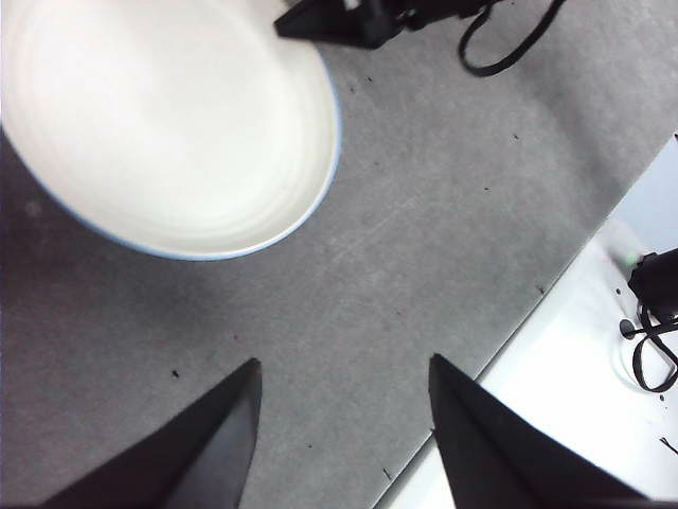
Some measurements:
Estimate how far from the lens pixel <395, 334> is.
Approximately 37.3 cm.
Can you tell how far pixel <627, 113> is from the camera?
I'd say 58.5 cm.
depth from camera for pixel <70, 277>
It's 29.6 cm away.
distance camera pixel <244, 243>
26.7 cm from the camera.
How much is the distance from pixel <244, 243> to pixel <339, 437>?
Straight line: 15.6 cm.
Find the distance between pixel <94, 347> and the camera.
Approximately 29.0 cm.
